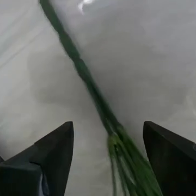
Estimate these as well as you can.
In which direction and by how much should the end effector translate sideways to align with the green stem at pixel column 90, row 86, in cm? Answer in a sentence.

The side offset from the fingertips to the green stem at pixel column 90, row 86 works out to 1.1 cm left.

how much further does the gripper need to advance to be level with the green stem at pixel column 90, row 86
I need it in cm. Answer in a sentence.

The approach-axis offset between the TCP and the green stem at pixel column 90, row 86 is 2.0 cm.

